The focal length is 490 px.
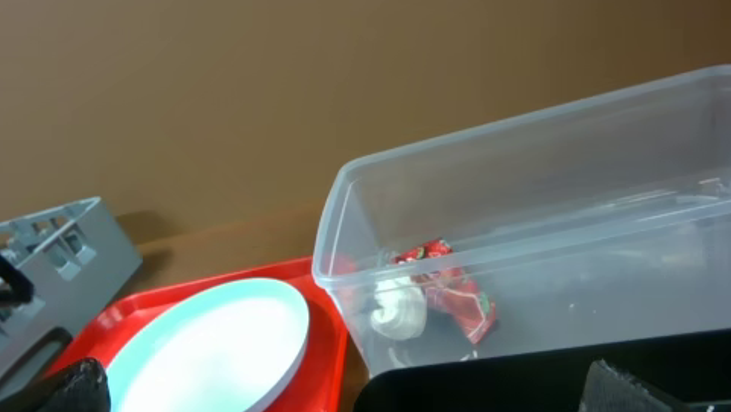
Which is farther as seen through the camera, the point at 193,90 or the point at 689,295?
the point at 193,90

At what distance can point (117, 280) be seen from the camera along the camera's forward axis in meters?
0.594

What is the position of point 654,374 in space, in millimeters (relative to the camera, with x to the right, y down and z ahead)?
(149, 87, 259)

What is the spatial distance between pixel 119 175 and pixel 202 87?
0.184 m

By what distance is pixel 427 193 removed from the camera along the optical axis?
0.436 metres

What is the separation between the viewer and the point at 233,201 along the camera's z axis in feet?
2.151

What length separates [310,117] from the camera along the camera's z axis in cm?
59.2

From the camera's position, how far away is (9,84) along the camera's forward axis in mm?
603

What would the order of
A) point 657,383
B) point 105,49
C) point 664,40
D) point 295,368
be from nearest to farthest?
point 657,383 < point 295,368 < point 664,40 < point 105,49

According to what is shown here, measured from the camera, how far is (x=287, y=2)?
0.532 metres

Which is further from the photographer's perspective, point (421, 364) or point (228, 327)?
point (228, 327)

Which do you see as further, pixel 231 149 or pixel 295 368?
pixel 231 149

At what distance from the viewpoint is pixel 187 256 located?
620 millimetres

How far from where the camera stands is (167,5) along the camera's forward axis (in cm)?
54.3

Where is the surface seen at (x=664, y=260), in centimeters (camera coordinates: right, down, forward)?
(15.1, 2.8, 25.4)

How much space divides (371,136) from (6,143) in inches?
19.54

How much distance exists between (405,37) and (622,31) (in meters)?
0.226

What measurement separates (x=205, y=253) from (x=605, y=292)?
1.567ft

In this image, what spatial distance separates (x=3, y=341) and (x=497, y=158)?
47.6 cm

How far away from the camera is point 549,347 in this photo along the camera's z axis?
29.5cm

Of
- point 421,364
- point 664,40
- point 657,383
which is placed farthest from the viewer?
point 664,40

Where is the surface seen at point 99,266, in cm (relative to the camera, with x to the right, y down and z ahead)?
(-31.7, 7.3, 57.3)

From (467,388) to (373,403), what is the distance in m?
0.054
